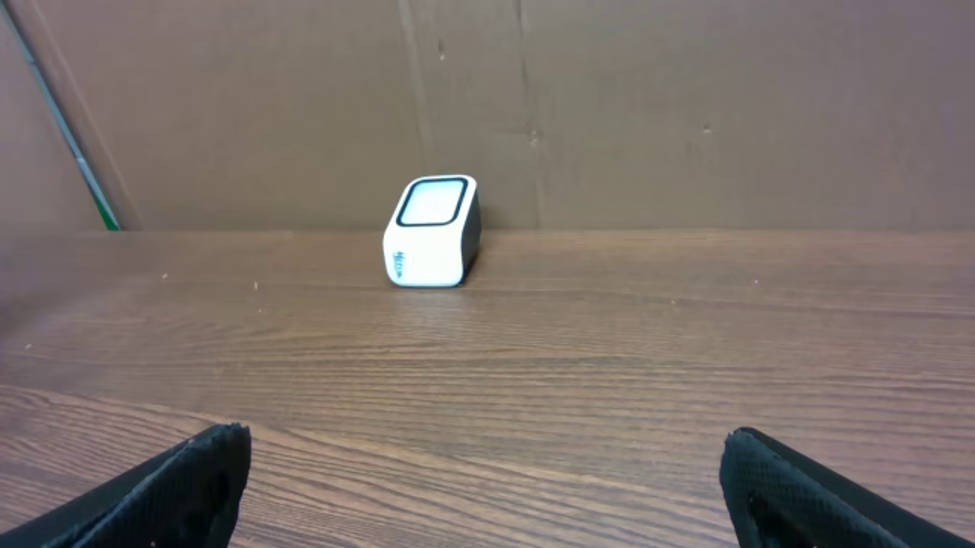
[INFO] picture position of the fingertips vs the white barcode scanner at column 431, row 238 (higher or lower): lower
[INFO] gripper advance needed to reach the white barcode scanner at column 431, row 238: 414 millimeters
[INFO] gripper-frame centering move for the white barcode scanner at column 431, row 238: left 57 millimeters, down 112 millimeters
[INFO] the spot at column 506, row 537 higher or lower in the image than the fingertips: lower
